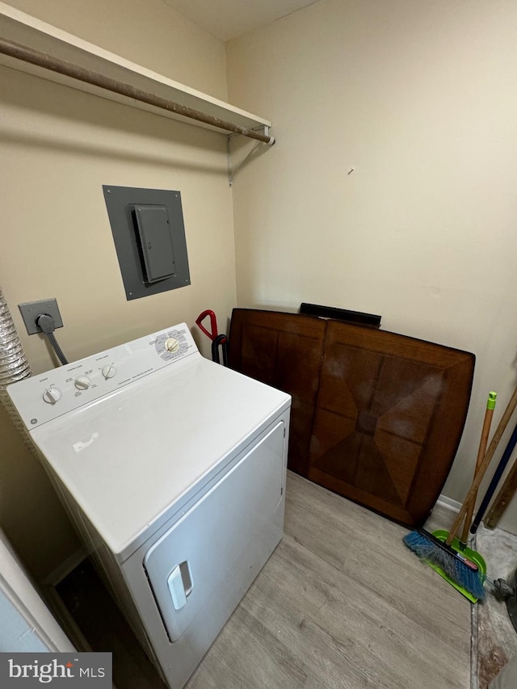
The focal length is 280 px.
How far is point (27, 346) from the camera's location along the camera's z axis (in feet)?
3.67

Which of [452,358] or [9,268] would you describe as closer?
[9,268]

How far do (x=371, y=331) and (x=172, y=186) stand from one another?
1269 mm

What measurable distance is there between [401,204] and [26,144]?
1509 millimetres

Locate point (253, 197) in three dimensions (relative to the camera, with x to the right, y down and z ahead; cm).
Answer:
(-3, -90, 172)

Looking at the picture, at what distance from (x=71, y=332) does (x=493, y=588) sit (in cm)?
224

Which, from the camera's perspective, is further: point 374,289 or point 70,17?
point 374,289

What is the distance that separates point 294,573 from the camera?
139cm

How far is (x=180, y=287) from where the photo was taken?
163 cm

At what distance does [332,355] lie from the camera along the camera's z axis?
61.3 inches

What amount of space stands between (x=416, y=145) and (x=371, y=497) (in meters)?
1.78

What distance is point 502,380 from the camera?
1317 millimetres

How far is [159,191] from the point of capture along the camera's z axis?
1394mm

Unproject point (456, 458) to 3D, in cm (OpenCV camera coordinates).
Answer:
(108, 62, 154)

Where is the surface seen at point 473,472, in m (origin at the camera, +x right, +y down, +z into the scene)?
(1.16, 0.69, 1.52)

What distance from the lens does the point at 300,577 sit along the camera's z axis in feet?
4.49

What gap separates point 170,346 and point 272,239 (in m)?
0.91

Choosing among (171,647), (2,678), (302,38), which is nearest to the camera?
(2,678)

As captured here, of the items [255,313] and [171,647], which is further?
[255,313]

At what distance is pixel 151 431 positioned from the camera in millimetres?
975

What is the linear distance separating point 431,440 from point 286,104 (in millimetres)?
1832

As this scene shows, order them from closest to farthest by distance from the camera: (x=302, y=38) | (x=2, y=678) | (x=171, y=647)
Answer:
(x=2, y=678) < (x=171, y=647) < (x=302, y=38)

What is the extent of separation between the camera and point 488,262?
120 centimetres
